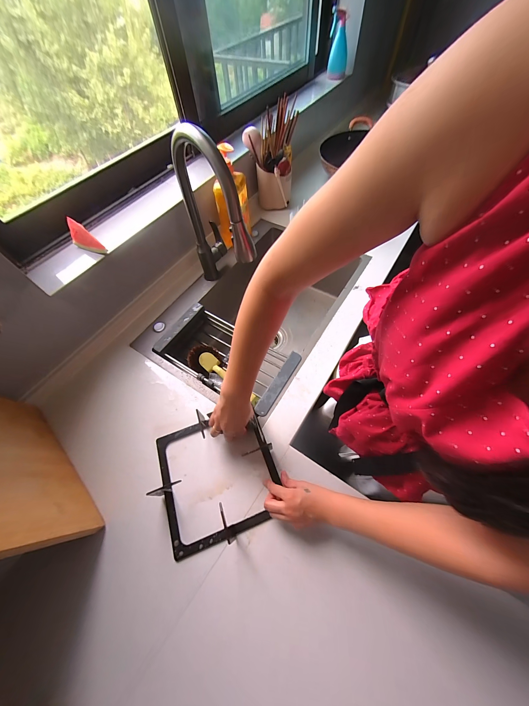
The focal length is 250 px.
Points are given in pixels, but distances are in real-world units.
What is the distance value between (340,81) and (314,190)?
22.19 inches

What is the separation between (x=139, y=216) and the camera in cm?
72.1

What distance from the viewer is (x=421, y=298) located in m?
0.22

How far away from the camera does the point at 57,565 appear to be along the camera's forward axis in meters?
0.55

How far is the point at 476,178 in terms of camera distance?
0.503 ft

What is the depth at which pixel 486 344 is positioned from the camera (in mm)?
184

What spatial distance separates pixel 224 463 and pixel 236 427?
0.11 meters

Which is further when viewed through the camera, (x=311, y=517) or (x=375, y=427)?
(x=311, y=517)

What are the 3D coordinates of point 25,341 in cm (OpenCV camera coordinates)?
(-74.3, -3.6, 77.3)

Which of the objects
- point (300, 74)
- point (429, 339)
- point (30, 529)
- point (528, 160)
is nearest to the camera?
point (528, 160)

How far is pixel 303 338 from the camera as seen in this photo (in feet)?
3.13

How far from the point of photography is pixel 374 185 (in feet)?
0.64

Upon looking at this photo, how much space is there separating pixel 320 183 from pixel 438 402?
4.119 feet

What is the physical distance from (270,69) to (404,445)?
209.0 cm

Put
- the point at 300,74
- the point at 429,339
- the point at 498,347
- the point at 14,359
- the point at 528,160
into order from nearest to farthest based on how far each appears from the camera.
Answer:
the point at 528,160, the point at 498,347, the point at 429,339, the point at 14,359, the point at 300,74

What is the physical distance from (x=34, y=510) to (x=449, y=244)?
0.64m

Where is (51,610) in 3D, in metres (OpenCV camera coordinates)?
(-0.421, 0.509, 0.493)

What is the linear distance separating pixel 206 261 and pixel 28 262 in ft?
1.41

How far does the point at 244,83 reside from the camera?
4.975 ft

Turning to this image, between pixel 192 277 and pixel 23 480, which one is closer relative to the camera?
pixel 23 480

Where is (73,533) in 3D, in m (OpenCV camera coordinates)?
(-0.327, 0.308, 0.426)

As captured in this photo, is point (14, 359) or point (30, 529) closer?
point (30, 529)

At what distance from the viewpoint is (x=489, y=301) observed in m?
0.18
